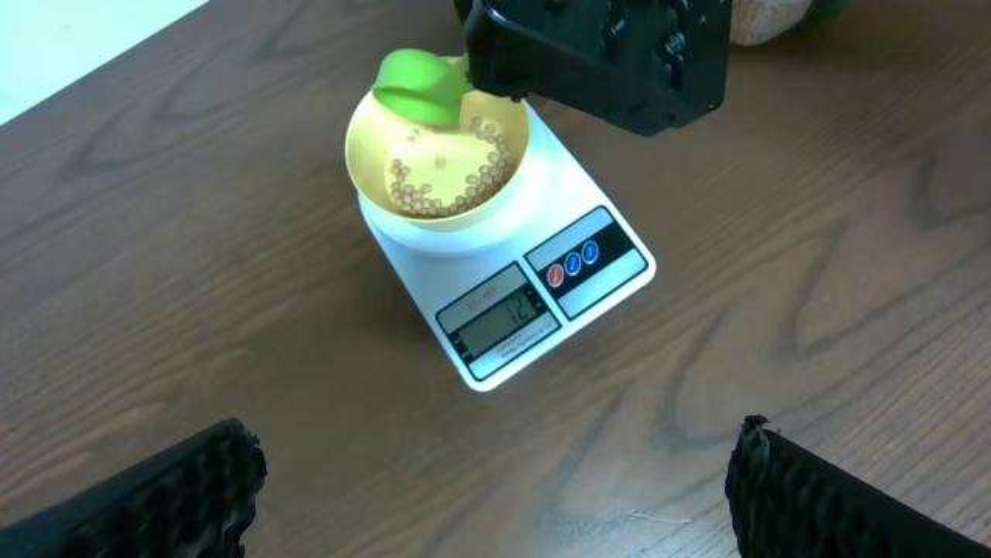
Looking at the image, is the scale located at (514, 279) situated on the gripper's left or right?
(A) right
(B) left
(A) right
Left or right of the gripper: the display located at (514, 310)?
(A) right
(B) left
(A) right
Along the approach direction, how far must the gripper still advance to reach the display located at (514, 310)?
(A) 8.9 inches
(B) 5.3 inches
(A) 8.9 inches
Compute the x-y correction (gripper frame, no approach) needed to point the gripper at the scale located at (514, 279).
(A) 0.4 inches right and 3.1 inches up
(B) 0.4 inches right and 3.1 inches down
(B) 0.4 inches right and 3.1 inches down
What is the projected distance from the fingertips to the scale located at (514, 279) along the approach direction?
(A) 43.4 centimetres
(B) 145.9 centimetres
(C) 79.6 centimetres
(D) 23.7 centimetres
(D) 23.7 centimetres
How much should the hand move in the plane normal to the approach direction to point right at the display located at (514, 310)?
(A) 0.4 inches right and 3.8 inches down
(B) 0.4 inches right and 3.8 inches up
(A) 0.4 inches right and 3.8 inches down
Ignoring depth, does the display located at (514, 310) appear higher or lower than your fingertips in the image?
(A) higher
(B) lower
(A) higher
